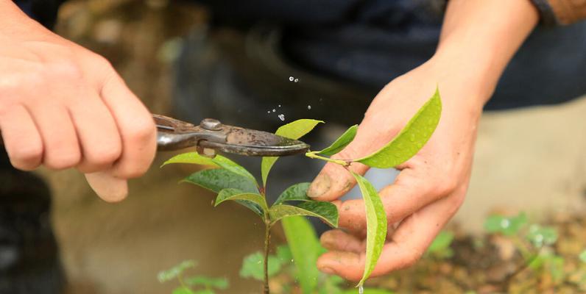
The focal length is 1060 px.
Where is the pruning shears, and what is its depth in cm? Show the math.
Pixel: (221, 138)
Edge pixels: (157, 131), (308, 148)
Apparent size = √((308 − 157)² + (148 − 131)²) = 152 px
True size ≈ 9.6 cm
Distance from the camera = focal length × true size / apparent size = 1060 × 9.6 / 152 = 66.9 cm
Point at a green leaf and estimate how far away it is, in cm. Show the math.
Pixel: (372, 224)
Edge pixels: (363, 283), (367, 180)
Apparent size = √((367 − 363)² + (283 − 180)²) = 103 px
True size ≈ 6.2 cm
Distance from the camera = focal length × true size / apparent size = 1060 × 6.2 / 103 = 63.8 cm
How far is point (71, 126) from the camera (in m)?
0.633
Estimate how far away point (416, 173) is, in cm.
75.5
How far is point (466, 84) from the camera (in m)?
0.798
